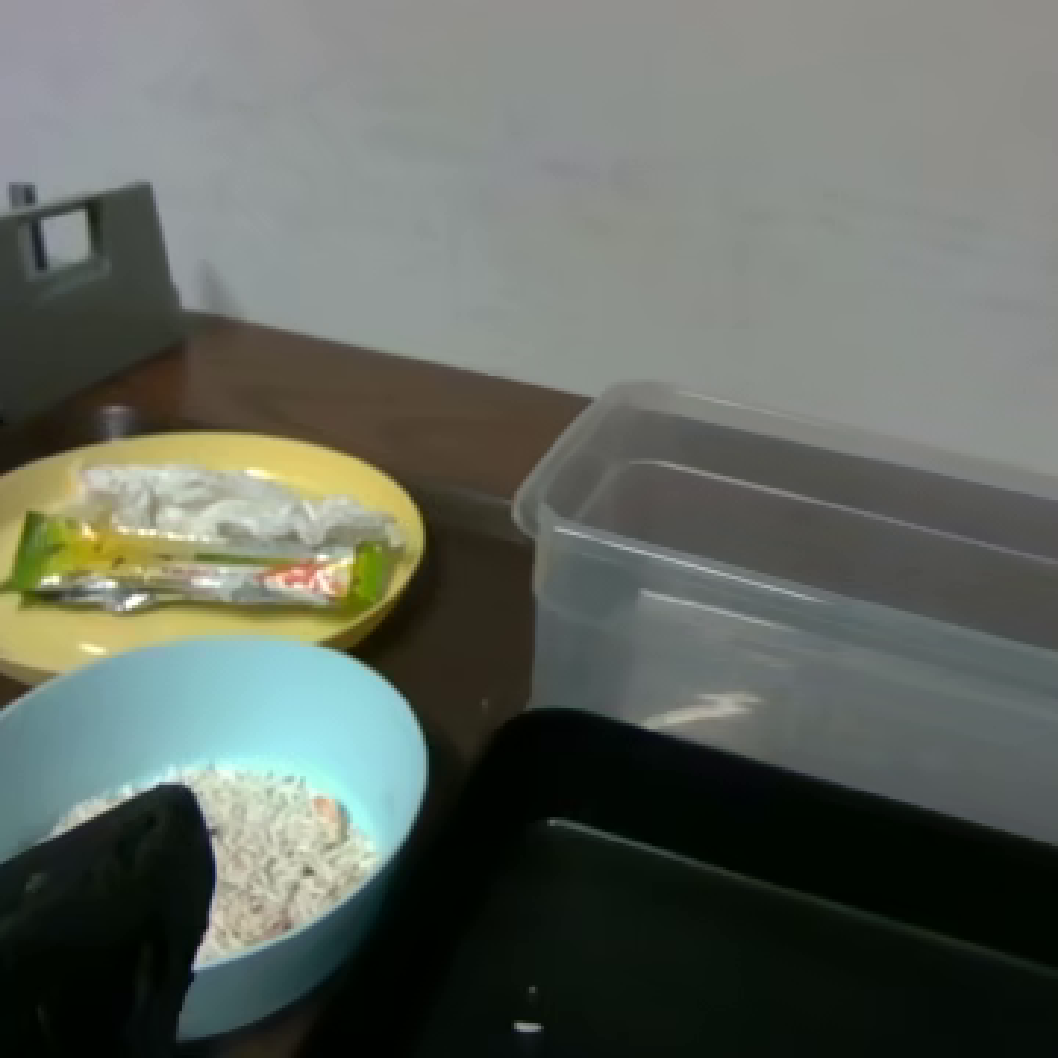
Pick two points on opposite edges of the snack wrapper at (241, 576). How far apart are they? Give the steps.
True size ≈ 14.0 cm
Endpoints: (16, 557), (387, 589)
Apparent size = √((387 - 16)² + (589 - 557)²) = 372 px
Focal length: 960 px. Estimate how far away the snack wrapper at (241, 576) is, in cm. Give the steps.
Distance = focal length · true size / apparent size = 960 · 14.0 / 372 = 36.1 cm
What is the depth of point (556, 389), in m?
0.634
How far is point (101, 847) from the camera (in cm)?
7.8
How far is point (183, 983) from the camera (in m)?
0.089
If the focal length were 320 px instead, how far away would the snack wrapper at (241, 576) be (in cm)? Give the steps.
Distance = focal length · true size / apparent size = 320 · 14.0 / 372 = 12.0 cm
